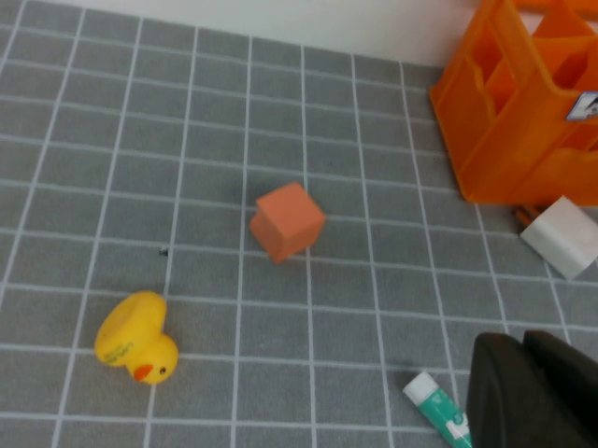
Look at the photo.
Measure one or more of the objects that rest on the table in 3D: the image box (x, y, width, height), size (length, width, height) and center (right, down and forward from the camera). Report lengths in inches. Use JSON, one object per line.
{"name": "yellow rubber duck", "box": [94, 291, 84, 94], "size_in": [2.0, 1.7, 1.7], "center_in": [-3.8, 2.8, 13.0]}
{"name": "orange cube", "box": [249, 182, 76, 81], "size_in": [1.5, 1.5, 1.5], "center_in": [-0.4, 0.1, 15.8]}

